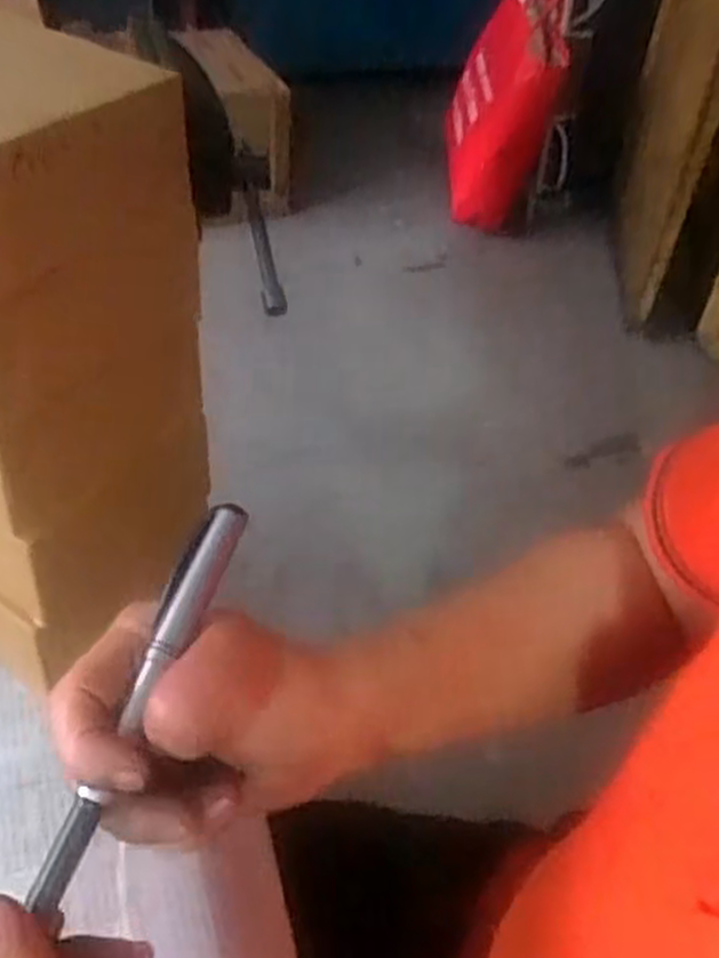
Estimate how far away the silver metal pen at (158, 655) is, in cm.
29.5
